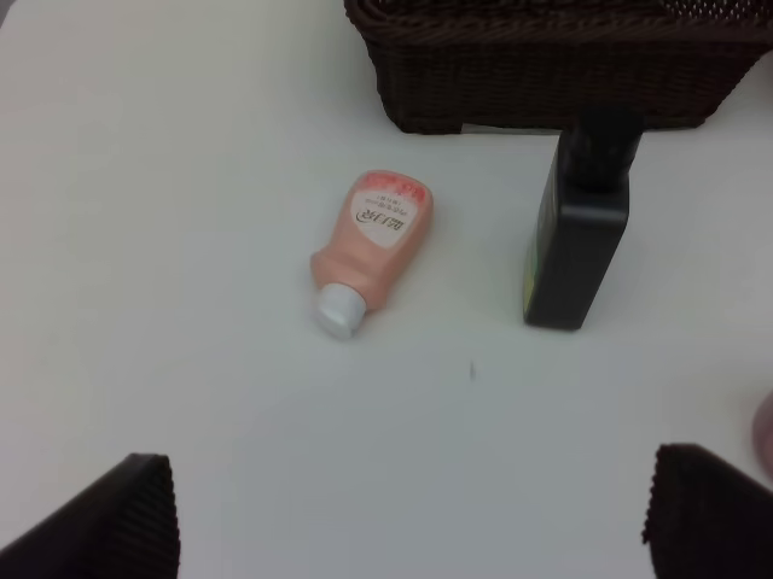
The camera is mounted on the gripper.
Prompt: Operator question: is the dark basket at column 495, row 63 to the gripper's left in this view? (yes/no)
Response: No

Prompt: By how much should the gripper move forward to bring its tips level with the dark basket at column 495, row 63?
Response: 38.6 centimetres

